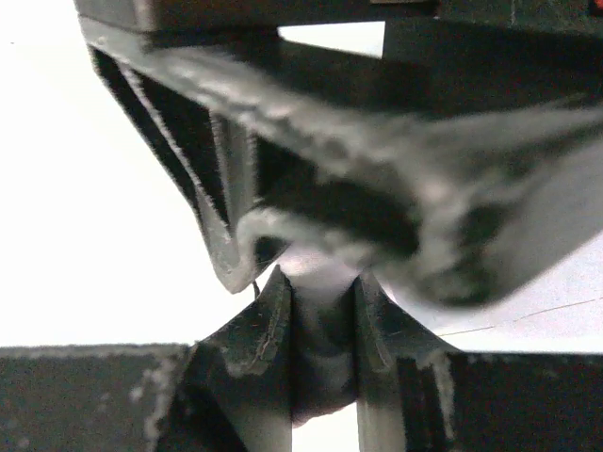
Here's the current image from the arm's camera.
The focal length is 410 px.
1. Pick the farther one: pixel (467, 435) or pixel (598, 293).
Pixel (598, 293).
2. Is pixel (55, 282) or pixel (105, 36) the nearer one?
Pixel (105, 36).
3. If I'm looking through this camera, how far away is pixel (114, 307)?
178 millimetres.
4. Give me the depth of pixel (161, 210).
172 millimetres.
